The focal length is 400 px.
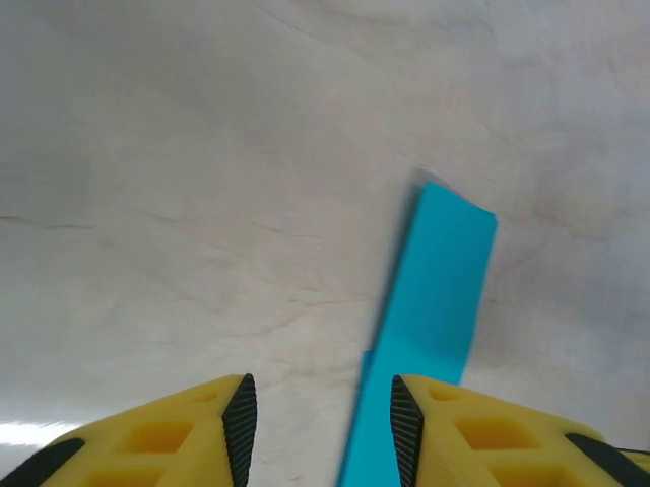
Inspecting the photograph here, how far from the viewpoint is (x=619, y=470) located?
54 mm

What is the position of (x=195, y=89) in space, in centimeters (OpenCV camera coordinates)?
(-4.9, -6.1, 15.6)

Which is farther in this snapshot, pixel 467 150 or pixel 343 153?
pixel 467 150

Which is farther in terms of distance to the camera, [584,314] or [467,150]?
[584,314]

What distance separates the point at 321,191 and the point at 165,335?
96 mm

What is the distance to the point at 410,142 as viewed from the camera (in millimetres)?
225

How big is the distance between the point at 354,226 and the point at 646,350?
1.686 ft

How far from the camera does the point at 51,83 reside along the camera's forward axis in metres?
0.130

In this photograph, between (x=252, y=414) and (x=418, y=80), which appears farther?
(x=418, y=80)

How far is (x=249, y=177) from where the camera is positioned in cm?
17.3

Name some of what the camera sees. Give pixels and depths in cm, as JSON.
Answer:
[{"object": "paper", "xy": [439, 274], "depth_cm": 23.9}]

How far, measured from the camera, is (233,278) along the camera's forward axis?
0.573 feet

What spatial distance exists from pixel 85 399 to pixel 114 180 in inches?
3.24

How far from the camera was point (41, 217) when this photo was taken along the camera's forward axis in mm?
133

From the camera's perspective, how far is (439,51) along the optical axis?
229 millimetres

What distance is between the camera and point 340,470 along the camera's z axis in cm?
22.3

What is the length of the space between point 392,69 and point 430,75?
0.030 m

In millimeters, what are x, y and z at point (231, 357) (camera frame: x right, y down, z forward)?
(-40, 51, 179)
